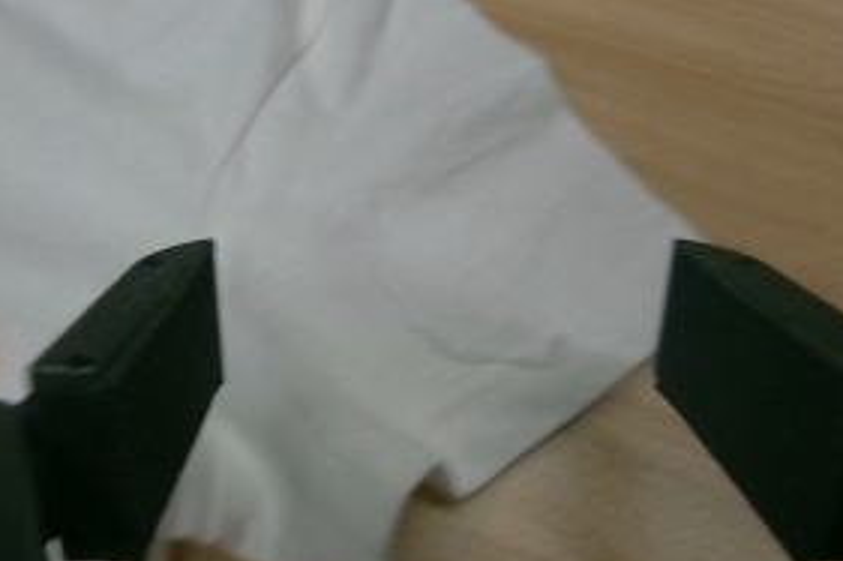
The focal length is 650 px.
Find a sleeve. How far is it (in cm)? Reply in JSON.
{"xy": [442, 235], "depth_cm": 14.9}
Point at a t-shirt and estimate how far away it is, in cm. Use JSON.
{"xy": [94, 70], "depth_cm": 17.9}
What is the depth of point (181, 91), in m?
0.17
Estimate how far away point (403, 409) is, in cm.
13.2
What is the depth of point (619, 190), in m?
0.15
